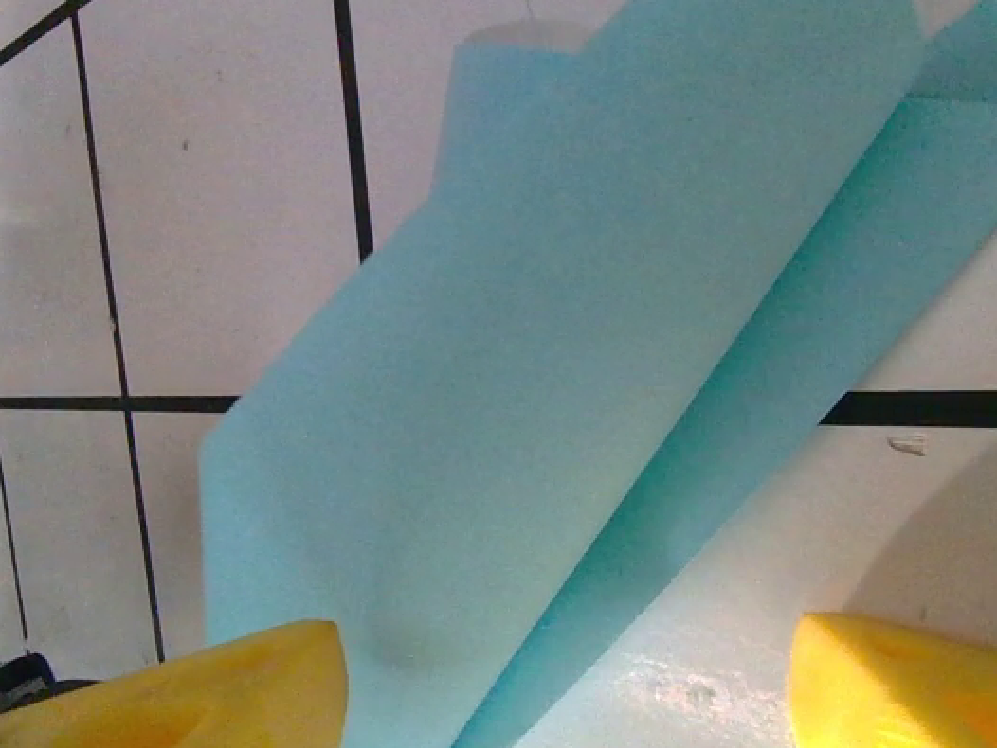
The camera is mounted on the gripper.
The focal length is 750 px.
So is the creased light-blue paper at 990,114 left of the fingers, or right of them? Right
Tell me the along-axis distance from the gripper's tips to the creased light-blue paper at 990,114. 1.0cm
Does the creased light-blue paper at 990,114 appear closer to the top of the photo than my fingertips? Yes
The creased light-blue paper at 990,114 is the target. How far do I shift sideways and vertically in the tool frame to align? Right by 4.2cm, then up by 6.3cm
